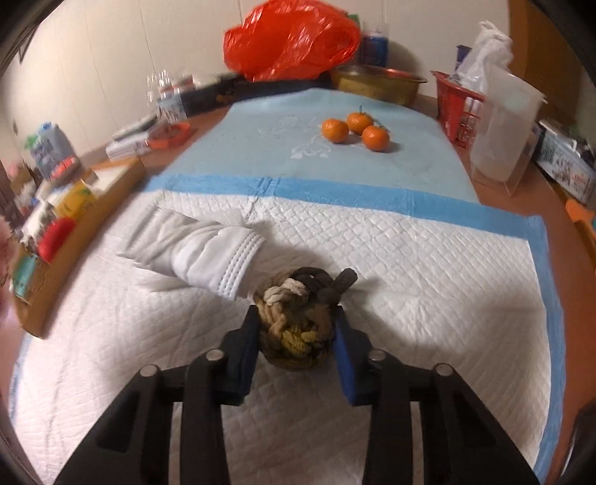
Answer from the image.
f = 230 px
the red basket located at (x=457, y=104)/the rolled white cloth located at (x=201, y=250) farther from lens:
The red basket
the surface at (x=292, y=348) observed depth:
10.3cm
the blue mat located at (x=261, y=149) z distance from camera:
26.9cm
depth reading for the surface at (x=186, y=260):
10.7cm
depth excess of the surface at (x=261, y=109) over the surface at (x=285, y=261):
19.6cm
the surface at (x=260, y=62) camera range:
34.2cm
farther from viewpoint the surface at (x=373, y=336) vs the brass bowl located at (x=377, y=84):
The brass bowl located at (x=377, y=84)
